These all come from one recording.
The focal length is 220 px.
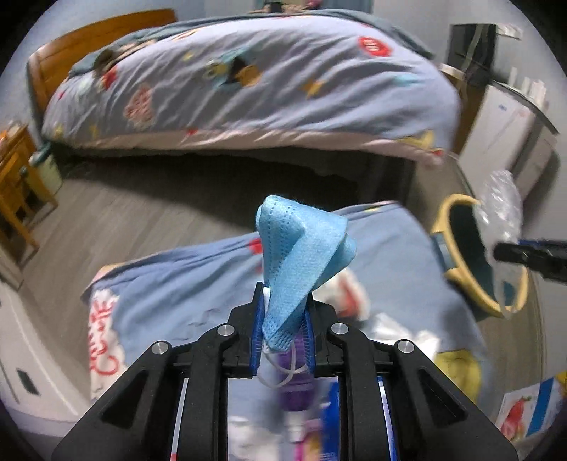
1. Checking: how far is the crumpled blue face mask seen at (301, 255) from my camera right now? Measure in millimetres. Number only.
94
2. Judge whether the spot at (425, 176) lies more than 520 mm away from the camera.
yes
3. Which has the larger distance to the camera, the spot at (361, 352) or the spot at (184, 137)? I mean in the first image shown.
spot at (184, 137)
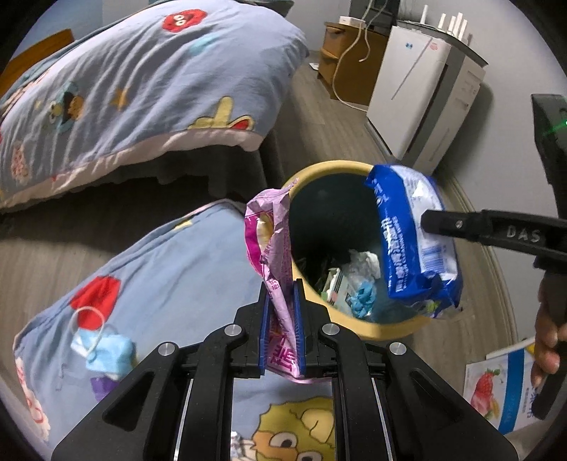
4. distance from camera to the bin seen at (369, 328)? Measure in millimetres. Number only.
186
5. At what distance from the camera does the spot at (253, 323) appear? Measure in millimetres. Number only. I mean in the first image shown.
82
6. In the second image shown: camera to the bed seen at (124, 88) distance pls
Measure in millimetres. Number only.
230
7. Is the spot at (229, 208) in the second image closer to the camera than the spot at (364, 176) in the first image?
yes
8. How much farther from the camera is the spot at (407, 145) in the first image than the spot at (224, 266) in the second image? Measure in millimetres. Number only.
47
